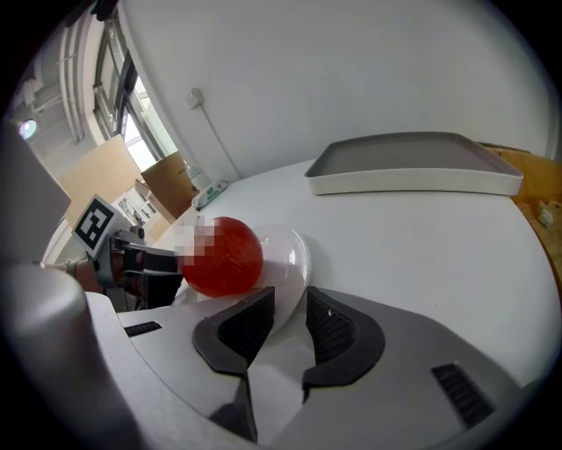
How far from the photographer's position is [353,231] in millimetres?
146

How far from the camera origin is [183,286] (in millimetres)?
185

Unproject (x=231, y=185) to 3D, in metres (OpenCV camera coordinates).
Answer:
(-0.272, -0.189, 0.615)

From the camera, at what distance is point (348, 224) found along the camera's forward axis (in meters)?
0.158

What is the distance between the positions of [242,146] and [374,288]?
2.379 ft

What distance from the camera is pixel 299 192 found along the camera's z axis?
0.272 metres

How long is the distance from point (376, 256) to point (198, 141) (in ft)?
3.124

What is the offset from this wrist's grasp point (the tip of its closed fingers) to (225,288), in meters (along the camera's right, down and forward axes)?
(-0.051, 0.009, 0.006)

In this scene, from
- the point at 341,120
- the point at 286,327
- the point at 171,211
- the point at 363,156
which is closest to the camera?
the point at 286,327

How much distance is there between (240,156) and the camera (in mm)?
637

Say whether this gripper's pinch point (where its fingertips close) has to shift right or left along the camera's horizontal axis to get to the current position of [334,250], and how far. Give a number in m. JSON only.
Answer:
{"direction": "right", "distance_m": 0.060}

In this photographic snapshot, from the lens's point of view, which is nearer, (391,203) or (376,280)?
(376,280)

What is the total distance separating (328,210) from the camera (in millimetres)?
192

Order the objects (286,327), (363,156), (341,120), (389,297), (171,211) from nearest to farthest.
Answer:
(389,297)
(286,327)
(363,156)
(341,120)
(171,211)

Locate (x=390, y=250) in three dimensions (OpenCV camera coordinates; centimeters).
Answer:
(10.2, 2.6, 11.0)

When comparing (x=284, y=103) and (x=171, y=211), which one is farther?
(x=171, y=211)

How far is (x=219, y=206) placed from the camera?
43.3 centimetres

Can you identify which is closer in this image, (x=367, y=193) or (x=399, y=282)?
(x=399, y=282)

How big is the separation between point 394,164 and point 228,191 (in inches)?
22.75

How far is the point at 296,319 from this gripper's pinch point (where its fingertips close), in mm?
40

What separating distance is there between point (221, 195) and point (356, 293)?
1.962 feet

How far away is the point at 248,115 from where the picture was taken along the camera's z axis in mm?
471

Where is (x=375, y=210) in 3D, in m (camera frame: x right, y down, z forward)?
(0.116, -0.018, 0.154)

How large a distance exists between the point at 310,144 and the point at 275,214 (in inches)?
16.28

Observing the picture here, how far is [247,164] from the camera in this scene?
662 mm

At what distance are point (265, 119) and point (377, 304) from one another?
25.73 inches

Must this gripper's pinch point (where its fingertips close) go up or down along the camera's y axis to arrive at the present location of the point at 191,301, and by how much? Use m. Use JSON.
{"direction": "down", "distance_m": 0.060}
